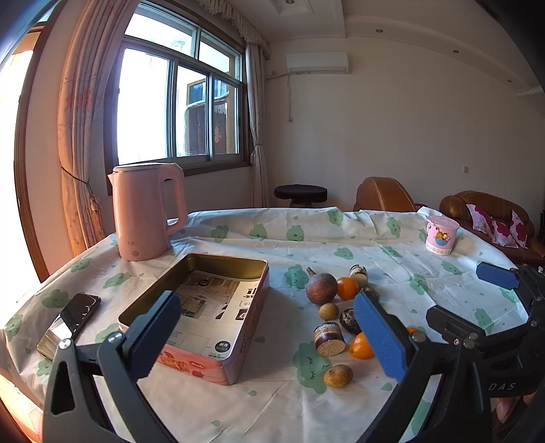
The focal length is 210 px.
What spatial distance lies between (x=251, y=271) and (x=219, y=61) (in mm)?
2565

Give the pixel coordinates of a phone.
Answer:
[70, 320]

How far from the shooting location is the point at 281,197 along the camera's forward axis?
2217 mm

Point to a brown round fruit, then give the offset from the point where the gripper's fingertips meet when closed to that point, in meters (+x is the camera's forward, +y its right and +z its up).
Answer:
[321,288], offset (0.145, 0.076, -0.042)

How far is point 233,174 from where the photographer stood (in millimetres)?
2139

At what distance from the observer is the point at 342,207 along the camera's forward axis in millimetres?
2573

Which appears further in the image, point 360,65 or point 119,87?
point 360,65

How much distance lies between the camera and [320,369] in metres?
0.19

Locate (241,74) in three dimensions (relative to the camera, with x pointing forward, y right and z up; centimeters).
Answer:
(199.1, -30.5, 194.3)

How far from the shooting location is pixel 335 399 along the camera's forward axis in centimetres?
14.8

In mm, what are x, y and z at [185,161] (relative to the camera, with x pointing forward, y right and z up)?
(1530, -659, 585)

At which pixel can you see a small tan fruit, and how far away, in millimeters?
[338,376], 158 millimeters

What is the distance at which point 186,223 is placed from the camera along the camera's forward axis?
1.589 feet

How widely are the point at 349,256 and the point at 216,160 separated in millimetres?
1827

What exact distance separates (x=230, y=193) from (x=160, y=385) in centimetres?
206.7

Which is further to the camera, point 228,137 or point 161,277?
point 228,137

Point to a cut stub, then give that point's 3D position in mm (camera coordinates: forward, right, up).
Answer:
(329,339), at (195, 67, -114)

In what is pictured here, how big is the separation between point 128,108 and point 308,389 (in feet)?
5.08

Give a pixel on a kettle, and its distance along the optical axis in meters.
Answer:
[145, 218], 0.408 meters

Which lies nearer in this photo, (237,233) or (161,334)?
(161,334)

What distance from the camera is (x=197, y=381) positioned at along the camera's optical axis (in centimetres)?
17.2

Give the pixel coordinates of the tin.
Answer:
[238, 354]

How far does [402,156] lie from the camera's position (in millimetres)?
2060
